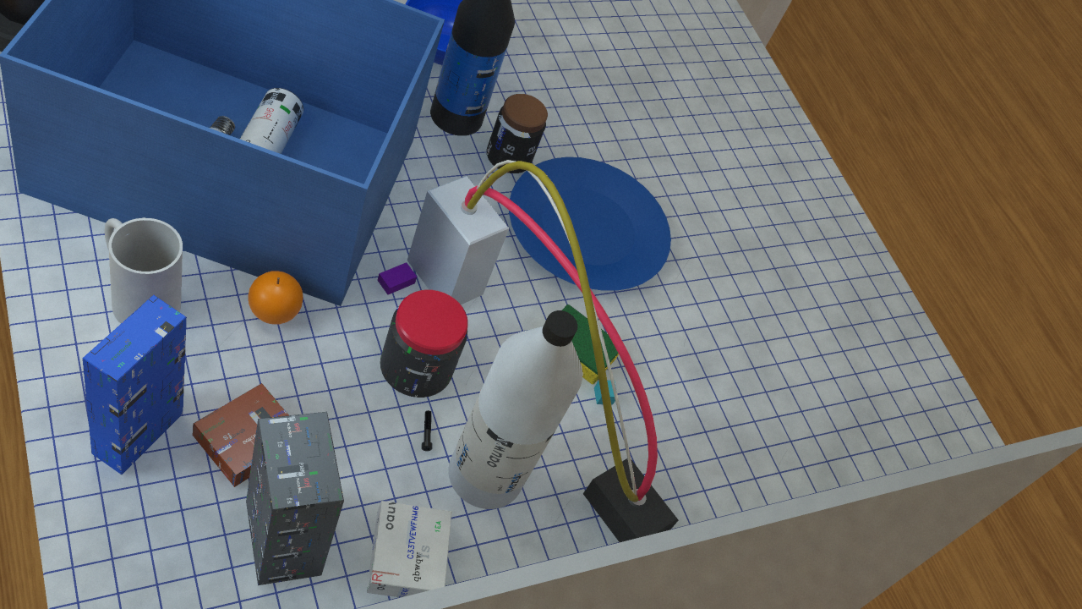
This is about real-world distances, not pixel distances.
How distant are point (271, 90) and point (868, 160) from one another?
210.6 centimetres

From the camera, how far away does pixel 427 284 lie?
1.420 meters

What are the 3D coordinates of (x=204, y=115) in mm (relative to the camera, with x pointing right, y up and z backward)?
(-439, 247, -1484)

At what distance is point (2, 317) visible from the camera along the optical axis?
86.30 inches

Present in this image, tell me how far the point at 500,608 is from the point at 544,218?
0.582 meters

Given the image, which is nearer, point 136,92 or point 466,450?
point 466,450

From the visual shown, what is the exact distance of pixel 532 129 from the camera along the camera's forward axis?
1505 mm

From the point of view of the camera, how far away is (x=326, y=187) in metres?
1.214

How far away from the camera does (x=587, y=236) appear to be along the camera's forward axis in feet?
5.055

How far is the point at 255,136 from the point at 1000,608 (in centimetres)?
188.3

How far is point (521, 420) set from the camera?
1.115 m

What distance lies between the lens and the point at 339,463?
125.6 cm

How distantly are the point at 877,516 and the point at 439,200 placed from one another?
64.8 centimetres

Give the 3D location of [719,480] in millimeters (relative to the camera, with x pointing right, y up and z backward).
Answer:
(217, -213, -1378)

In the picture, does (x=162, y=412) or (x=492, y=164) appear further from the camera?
(x=492, y=164)

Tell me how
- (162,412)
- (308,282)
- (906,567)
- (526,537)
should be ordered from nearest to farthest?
(162,412), (526,537), (308,282), (906,567)

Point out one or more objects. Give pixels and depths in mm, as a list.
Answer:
- jar (423, 343): 1247 mm
- bottle (516, 413): 1107 mm

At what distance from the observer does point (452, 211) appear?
1322mm
